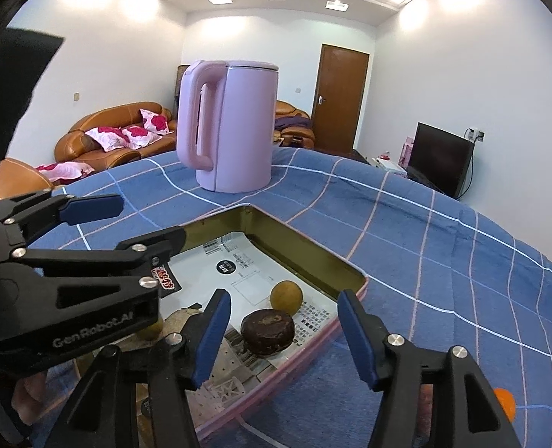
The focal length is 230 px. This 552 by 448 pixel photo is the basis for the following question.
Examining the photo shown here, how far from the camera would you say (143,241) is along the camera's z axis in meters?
0.106

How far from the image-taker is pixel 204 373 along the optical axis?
0.066 metres

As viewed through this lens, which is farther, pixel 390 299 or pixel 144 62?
pixel 144 62

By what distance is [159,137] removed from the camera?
91.98 inches

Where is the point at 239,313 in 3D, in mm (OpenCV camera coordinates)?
(-30, 72, 176)

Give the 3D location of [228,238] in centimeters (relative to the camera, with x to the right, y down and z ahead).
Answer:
(-5.1, 1.5, 24.6)

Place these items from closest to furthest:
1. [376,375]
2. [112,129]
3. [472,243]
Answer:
[376,375] < [472,243] < [112,129]

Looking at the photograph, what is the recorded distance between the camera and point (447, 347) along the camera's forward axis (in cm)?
14.7

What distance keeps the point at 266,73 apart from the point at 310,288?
0.301 metres

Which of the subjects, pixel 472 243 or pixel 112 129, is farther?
pixel 112 129

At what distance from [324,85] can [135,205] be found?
4204mm

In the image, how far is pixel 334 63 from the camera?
10.865ft

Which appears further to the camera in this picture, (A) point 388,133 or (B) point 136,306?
(A) point 388,133

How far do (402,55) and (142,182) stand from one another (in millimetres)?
3314

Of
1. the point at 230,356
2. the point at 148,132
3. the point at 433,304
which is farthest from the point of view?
the point at 148,132

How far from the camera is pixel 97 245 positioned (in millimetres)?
216

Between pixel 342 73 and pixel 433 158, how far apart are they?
9.644 ft

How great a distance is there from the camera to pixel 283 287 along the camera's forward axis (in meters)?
0.175

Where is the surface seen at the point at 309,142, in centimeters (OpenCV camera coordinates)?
(46.3, -115.1, 310.1)

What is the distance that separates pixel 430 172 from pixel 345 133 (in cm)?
277.8

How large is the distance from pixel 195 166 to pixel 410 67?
2955mm

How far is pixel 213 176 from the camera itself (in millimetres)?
356

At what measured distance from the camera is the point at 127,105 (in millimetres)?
2176
